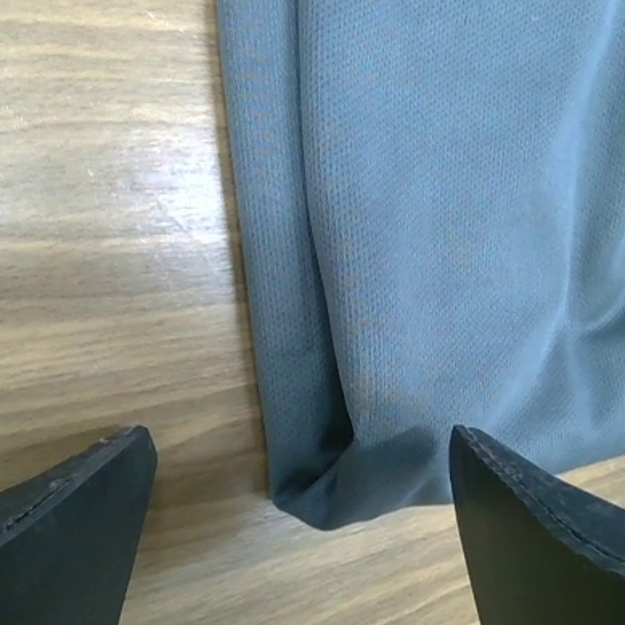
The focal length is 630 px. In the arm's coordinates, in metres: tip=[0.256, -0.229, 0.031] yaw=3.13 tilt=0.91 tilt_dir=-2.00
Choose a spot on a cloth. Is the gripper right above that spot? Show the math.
Cloth: pixel (518, 190)
Going straight down, the gripper lands at: (273, 430)
Gap right in the picture: about 0.075 m
Gap up in the picture: about 0.066 m
Picture right, in the arm's axes = (cos(yaw), sin(yaw)) = (cos(3.13), sin(3.13)) = (-1.000, 0.012)
Picture up, in the arm's axes = (-sin(yaw), cos(yaw)) = (-0.012, -1.000)
Move = gap right * picture right + gap up * picture up = 0.075 * (-1.000, 0.012) + 0.066 * (-0.012, -1.000) = (-0.076, -0.065) m
New position = tip + move = (0.256, -0.229) + (-0.076, -0.065) = (0.180, -0.294) m
Length of the move = sqrt((-0.076)^2 + (-0.065)^2) = 0.100 m
Lined up (within 0.02 m)? 0.100 >= 0.02, so no
